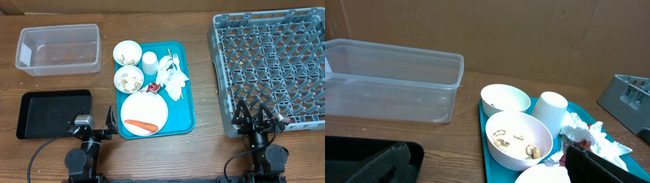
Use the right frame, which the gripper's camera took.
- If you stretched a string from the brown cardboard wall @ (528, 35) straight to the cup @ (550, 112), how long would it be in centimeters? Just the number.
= 32.5
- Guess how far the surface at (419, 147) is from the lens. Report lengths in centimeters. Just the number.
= 23.9
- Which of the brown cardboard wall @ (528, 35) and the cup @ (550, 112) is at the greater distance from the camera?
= brown cardboard wall
